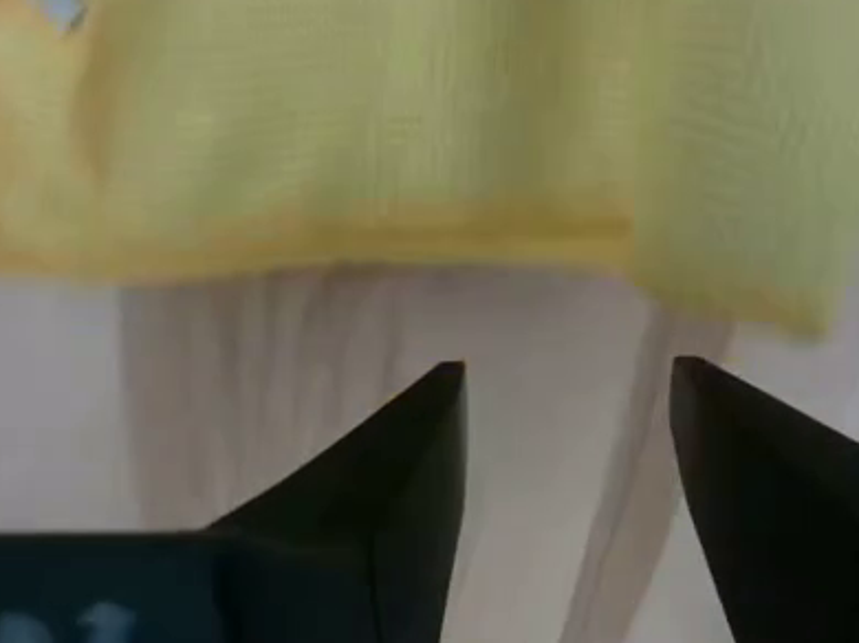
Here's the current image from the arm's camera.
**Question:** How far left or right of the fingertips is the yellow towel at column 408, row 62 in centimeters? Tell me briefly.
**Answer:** Roughly 2.4 centimeters left.

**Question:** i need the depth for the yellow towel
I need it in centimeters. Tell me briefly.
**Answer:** Approximately 10.9 centimeters.

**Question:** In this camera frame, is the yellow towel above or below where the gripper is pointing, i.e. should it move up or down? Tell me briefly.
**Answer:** Direction: up.

